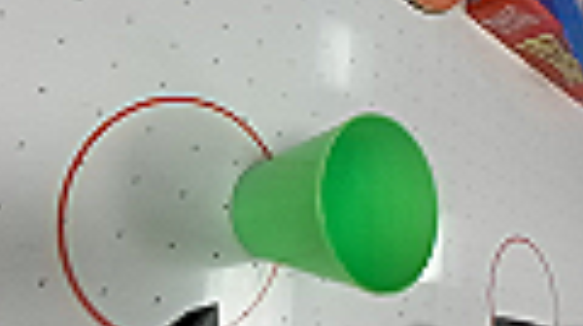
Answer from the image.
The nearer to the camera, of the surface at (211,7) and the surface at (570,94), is the surface at (211,7).
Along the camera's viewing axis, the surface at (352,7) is thirty-four centimetres out.
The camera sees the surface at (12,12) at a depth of nineteen centimetres.
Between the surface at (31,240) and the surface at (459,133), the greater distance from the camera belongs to the surface at (459,133).
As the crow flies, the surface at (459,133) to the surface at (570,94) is twenty-seven centimetres.
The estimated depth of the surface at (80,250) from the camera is twenty centimetres.
